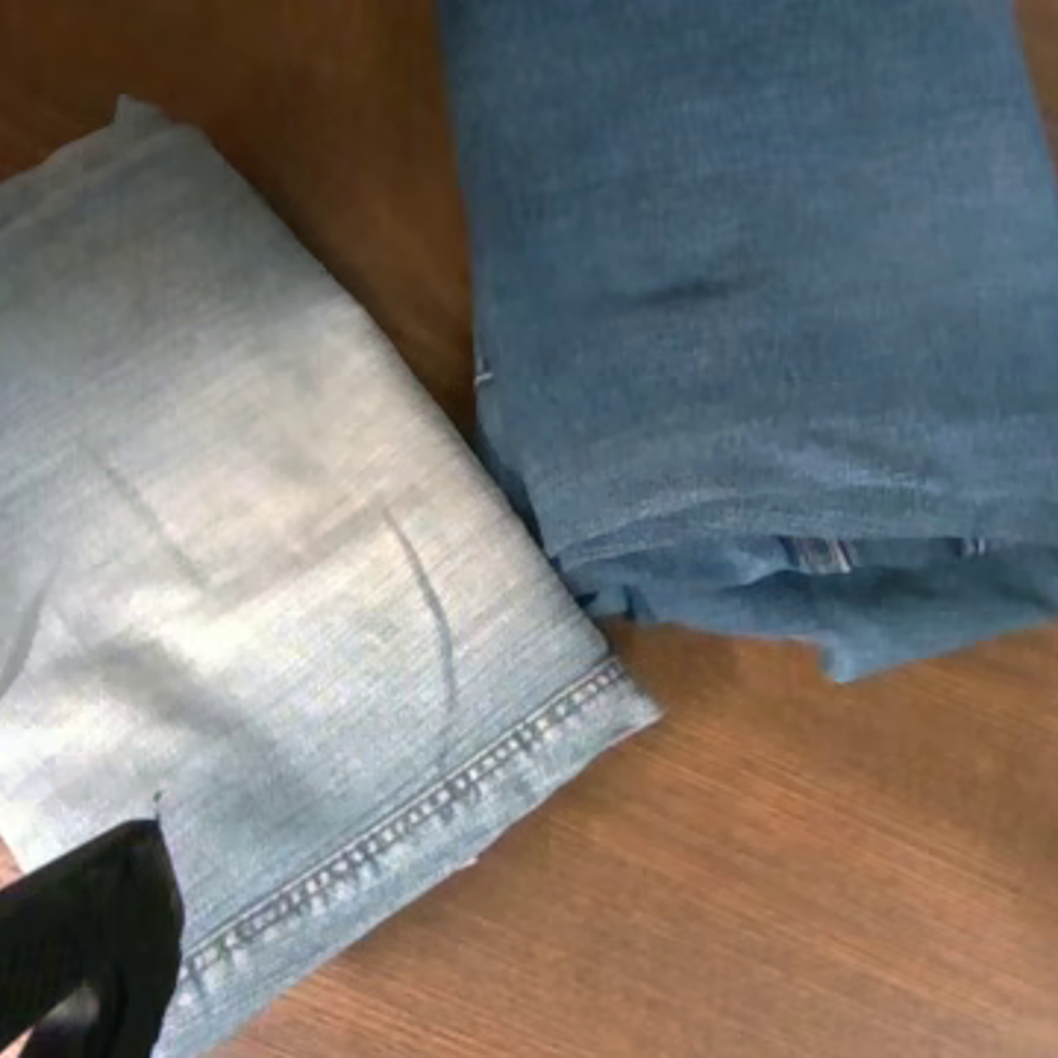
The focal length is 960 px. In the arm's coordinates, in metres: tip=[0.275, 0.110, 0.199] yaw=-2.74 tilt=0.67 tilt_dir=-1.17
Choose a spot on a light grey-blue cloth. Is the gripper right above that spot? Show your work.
Light grey-blue cloth: at (257, 645)
Spot straight below the gripper: (643, 784)
Error right in the picture ≈ -0.109 m
Error up in the picture ≈ 0.039 m
Picture right, in the arm's axes = (cos(yaw), sin(yaw)) = (cos(-2.74), sin(-2.74)) = (-0.920, -0.391)
Picture up, in the arm's axes = (-sin(yaw), cos(yaw)) = (0.391, -0.920)
Move = error right × picture right + error up × picture up = -0.109 × (-0.920, -0.391) + 0.039 × (0.391, -0.920) = (0.116, 0.007) m
Target = tip + move = (0.275, 0.110) + (0.116, 0.007) = (0.391, 0.117) m
Length of the move = √(0.116² + 0.007²) = 0.116 m
Lined up (within 0.02 m)? 0.116 ≥ 0.02, so no
